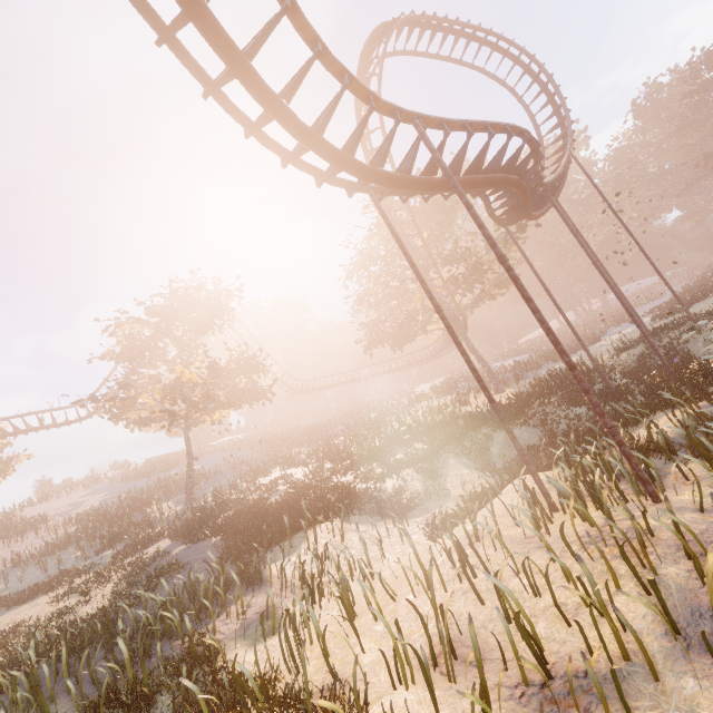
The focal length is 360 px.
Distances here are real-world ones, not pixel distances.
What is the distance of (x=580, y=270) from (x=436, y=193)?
67673 millimetres

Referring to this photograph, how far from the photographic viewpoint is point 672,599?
450 centimetres

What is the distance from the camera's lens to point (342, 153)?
7.68m

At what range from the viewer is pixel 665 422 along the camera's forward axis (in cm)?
1073

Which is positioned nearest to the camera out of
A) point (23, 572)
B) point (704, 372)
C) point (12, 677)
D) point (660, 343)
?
point (12, 677)

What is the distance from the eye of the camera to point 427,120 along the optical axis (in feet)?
28.0

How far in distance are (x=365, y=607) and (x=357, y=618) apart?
52 cm

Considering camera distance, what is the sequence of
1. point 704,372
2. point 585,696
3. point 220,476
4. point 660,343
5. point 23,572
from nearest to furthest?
point 585,696, point 704,372, point 660,343, point 23,572, point 220,476

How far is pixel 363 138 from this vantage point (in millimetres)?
20484

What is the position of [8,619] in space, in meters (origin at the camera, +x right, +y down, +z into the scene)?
(-15.34, 11.61, 15.70)

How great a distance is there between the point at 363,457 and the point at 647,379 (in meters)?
15.6

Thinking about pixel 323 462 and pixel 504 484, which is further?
pixel 323 462

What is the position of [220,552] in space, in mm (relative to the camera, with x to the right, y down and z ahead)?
(-5643, 8085, 14742)

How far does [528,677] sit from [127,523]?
28.2m

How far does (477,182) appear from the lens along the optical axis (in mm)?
10141

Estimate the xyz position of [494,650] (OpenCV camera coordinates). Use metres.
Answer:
(1.93, 4.12, 5.00)

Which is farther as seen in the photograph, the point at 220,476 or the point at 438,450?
the point at 220,476

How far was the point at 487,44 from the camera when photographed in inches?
914

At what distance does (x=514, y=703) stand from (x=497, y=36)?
1203 inches

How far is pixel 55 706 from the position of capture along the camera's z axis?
777 centimetres

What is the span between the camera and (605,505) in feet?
18.0

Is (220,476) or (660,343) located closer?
(660,343)

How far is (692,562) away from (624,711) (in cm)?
243
